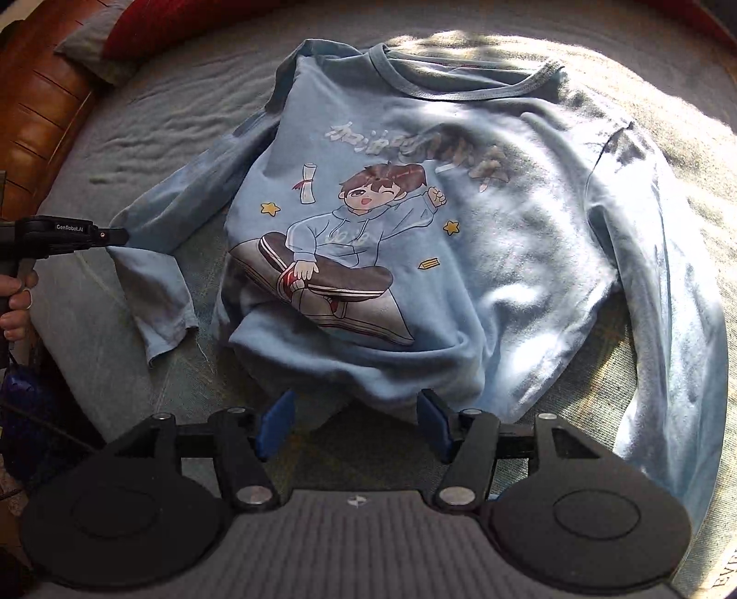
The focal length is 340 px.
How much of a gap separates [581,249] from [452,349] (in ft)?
0.387

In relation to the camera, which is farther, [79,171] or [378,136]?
[79,171]

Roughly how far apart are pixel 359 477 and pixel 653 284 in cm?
22.6

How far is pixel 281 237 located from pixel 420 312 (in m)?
0.100

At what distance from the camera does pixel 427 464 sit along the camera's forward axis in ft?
0.657

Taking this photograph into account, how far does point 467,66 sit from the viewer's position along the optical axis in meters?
0.260

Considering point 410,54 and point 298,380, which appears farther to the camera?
point 410,54

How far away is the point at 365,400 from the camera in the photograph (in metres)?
0.185

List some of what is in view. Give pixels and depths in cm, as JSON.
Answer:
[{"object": "cuff", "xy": [168, 343], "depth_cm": 30.3}, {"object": "hem", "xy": [368, 392], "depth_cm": 18.1}]

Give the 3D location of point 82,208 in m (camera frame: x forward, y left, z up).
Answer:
(0.506, 0.562, 0.223)

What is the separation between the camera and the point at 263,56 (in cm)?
40.3

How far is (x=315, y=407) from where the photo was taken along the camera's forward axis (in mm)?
207

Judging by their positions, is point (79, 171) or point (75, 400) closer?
point (75, 400)

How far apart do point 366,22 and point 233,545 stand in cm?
52.7

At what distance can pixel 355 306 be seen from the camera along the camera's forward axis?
18.0 cm

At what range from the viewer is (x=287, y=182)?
25.1 cm

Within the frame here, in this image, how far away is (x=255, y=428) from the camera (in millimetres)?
95

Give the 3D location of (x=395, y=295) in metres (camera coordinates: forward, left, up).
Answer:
(0.181, -0.019, 0.012)
